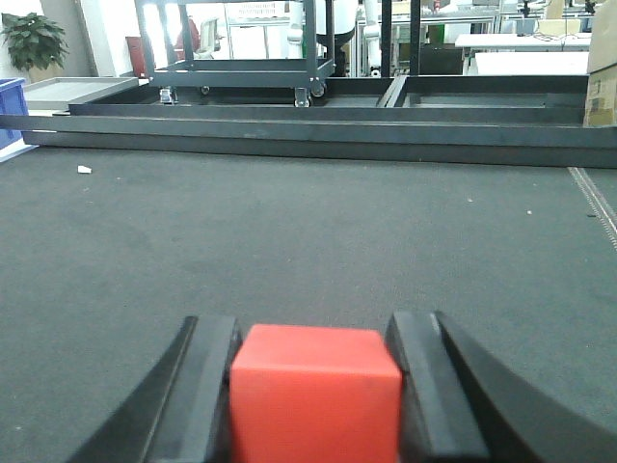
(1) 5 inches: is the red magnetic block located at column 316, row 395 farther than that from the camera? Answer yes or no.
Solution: No
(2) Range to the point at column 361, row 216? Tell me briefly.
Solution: The camera sees the point at column 361, row 216 at a depth of 0.785 meters.
